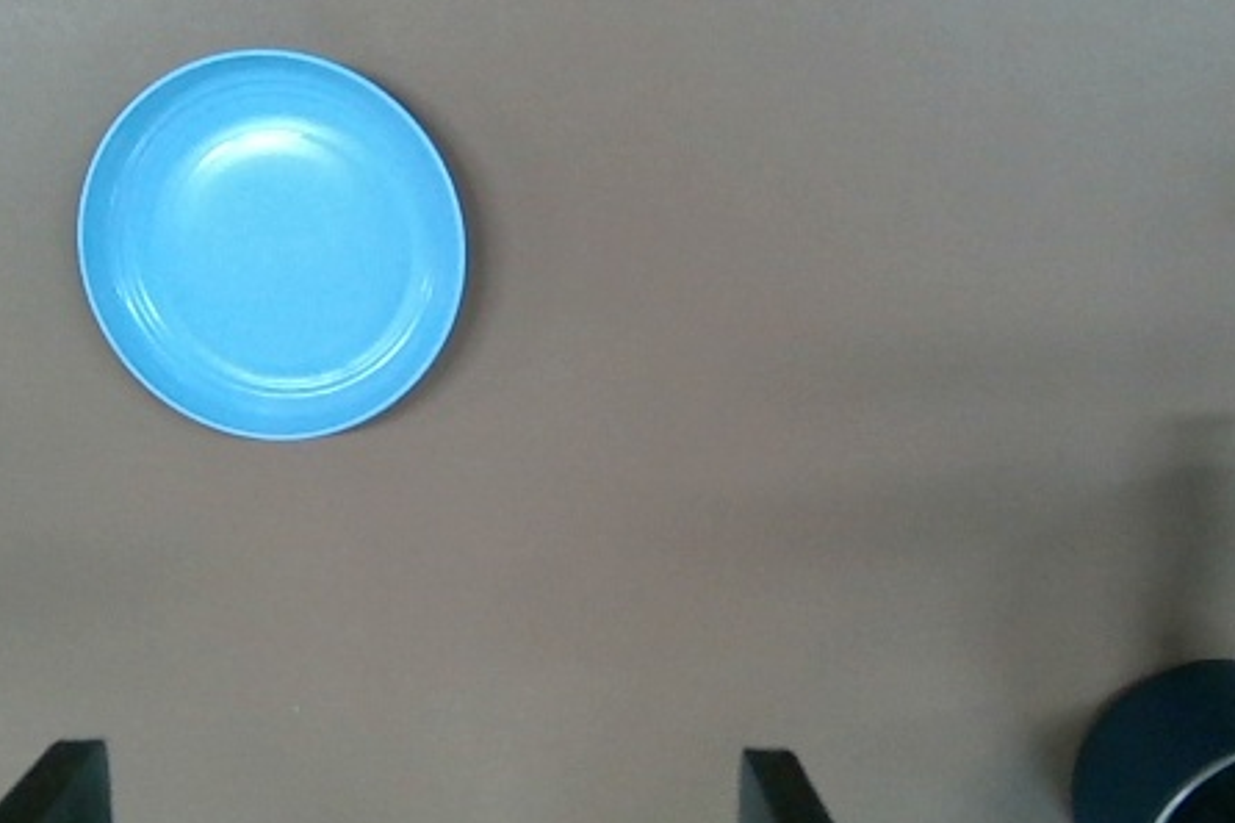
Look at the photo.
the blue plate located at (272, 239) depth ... 56.5 cm
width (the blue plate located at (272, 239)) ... 19.9 cm
